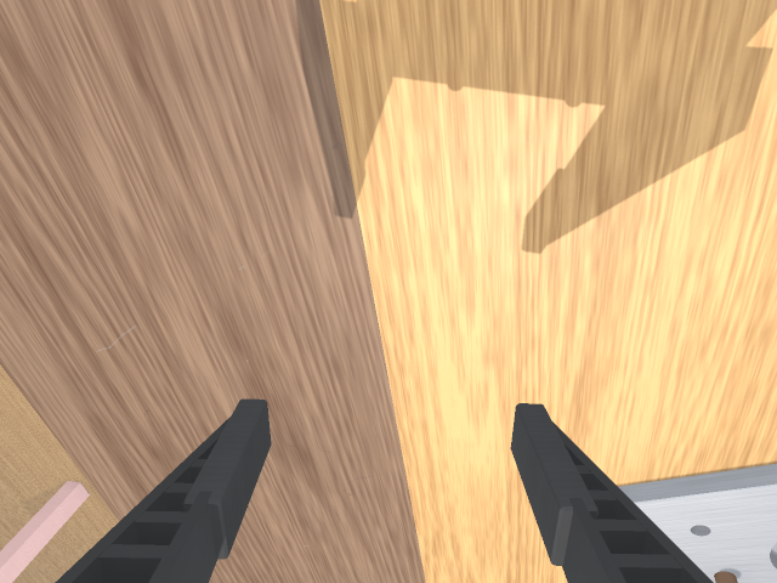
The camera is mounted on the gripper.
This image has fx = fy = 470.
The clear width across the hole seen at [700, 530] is 8 millimeters.
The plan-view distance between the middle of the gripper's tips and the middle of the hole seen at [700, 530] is 174 millimeters.
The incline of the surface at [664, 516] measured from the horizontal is 0°.
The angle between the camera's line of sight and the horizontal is 54°.
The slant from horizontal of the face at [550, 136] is 0°.
